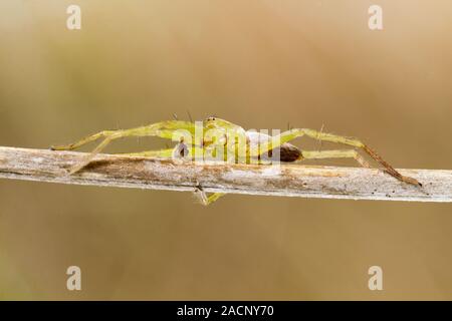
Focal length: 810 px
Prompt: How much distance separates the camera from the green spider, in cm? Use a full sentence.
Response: The z-distance from the camera to the green spider is 5.8 cm.

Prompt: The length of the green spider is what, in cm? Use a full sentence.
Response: At full length, the green spider measures close to 2.6 cm.

